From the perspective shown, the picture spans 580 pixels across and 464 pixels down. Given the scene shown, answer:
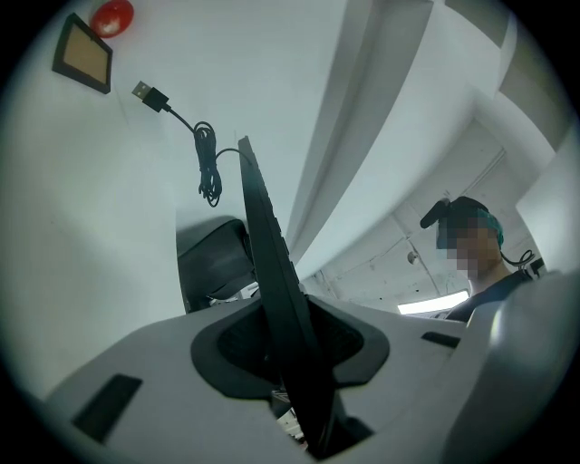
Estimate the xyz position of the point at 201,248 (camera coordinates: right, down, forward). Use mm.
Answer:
(-437, 88, 599)

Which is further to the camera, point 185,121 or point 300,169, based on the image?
point 300,169

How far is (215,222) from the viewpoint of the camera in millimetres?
599

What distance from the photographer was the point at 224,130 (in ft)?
1.071

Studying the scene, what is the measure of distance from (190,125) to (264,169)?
0.934 feet

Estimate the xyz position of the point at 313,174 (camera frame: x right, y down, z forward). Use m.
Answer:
(0.099, -0.253, 0.585)

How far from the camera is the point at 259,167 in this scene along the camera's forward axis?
47.1cm

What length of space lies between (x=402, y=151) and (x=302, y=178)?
48.1 cm

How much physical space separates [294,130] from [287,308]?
50.2cm

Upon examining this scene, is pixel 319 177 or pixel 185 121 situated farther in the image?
pixel 319 177

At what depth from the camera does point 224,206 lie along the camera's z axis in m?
0.550

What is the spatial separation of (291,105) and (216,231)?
61.0cm

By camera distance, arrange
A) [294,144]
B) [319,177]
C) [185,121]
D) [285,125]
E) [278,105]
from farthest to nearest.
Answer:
[319,177]
[294,144]
[285,125]
[278,105]
[185,121]

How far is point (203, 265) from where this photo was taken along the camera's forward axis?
1.988ft

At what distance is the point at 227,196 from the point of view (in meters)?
0.520

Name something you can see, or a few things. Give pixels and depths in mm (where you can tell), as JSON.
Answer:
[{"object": "person", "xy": [472, 239]}, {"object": "keyboard", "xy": [270, 263], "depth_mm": 102}]

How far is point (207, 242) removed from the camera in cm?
61.1

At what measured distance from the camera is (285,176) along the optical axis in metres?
0.544
